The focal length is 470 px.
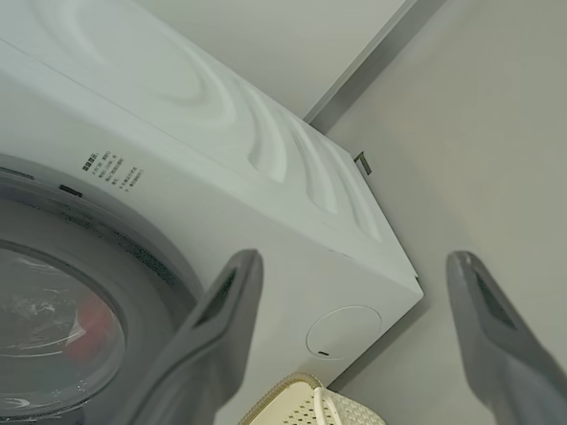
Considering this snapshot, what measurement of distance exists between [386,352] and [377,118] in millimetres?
508

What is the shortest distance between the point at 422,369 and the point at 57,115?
0.49 m

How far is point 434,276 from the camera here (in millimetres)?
639

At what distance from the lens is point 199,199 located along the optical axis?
1.525 ft

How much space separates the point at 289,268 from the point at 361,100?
63.3 cm

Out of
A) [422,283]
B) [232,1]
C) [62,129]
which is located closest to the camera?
[62,129]

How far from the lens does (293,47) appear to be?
3.140 feet

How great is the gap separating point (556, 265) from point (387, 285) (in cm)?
19.8

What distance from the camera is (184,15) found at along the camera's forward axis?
0.89 m

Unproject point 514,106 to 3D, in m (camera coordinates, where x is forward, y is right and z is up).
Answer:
(0.665, 0.343, 0.158)

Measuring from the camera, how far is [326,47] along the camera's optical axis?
38.06 inches

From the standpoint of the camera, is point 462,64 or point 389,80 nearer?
point 462,64

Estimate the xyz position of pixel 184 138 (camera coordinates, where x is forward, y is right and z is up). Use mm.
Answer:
(492, -100, 75)

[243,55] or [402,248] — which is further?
[243,55]

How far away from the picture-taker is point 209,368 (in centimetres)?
7.7

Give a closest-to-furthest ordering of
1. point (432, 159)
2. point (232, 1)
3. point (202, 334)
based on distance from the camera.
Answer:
point (202, 334) < point (432, 159) < point (232, 1)

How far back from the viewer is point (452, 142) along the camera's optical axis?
739 millimetres

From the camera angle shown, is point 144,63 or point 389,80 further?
point 389,80

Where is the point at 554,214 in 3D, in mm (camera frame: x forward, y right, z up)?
(530, 324, -3)

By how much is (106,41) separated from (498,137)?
531 mm

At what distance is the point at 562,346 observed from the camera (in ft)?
1.49

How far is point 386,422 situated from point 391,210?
1.124ft

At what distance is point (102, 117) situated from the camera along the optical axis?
42.0cm
